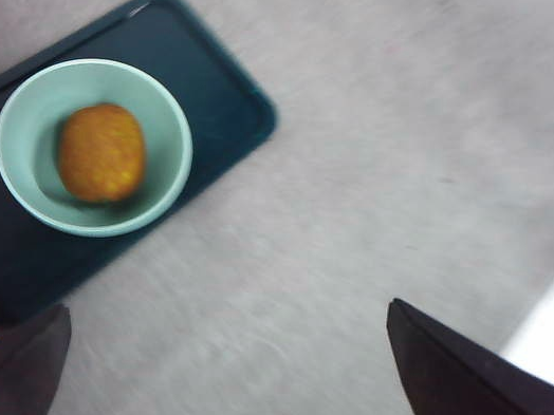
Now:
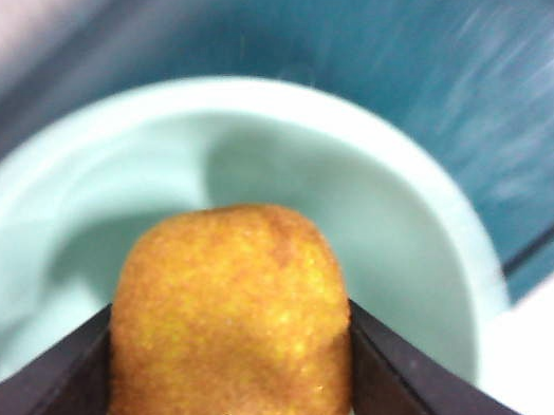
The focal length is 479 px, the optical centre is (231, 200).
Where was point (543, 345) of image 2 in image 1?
[240, 200]
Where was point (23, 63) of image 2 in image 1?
[13, 67]
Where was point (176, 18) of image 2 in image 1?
[80, 56]
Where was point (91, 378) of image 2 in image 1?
on the gripper
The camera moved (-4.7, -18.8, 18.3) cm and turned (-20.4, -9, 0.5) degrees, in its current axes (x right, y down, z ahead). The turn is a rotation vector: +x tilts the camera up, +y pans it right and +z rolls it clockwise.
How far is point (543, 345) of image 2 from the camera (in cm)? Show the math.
Match in image 1: (240, 200)
Lens distortion: small
Corrected for the turn = (240, 200) rotated by (20.4, 9, -0.5) degrees = (319, 20)
Shift in y = 20 - 345 = -325 px
Pixels from centre = 20 - 200 = -180 px
Depth = (focal length * move down - pixels from centre * move ahead) / shift = (479 * (-18.8) - (-180) * 18.3) / (-325) = (-9005.2 - (-3294)) / (-325) = -5711.2 / (-325) = 17.6 cm
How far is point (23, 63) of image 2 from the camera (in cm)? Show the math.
Match in image 1: (13, 67)
Lens distortion: small
Corrected for the turn = (13, 67) rotated by (20.4, 9, -0.5) degrees = (67, -128)
Shift in y = -128 - 63 = -191 px
Pixels from centre = -128 - 200 = -328 px
Depth = (focal length * move down - pixels from centre * move ahead) / shift = (479 * (-18.8) - (-328) * 18.3) / (-191) = (-9005.2 - (-6002.4)) / (-191) = -3002.8 / (-191) = 15.7 cm
